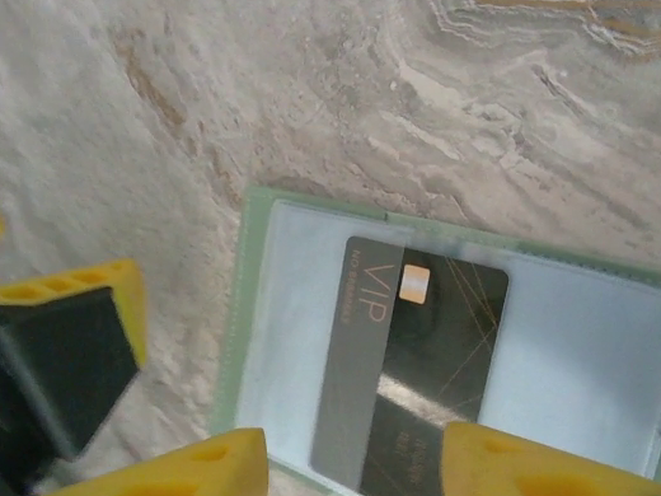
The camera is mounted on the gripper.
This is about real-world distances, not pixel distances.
how far away is the spot at pixel (361, 197) from the spot at pixel (88, 443)

approx 124 mm

distance from camera to the spot at pixel (361, 197)?

It's about 174 mm away.

The spot at pixel (512, 397) is how far from the camera?

Roughly 147 mm from the viewpoint.

In terms of depth, which comes first from the camera: the spot at pixel (423, 117) or the spot at pixel (235, 139)?

The spot at pixel (423, 117) is closer.

Camera distance of the spot at pixel (66, 1)?

The camera is 262 mm from the spot at pixel (66, 1).

Find the depth of the spot at pixel (88, 443).

166 mm or so.

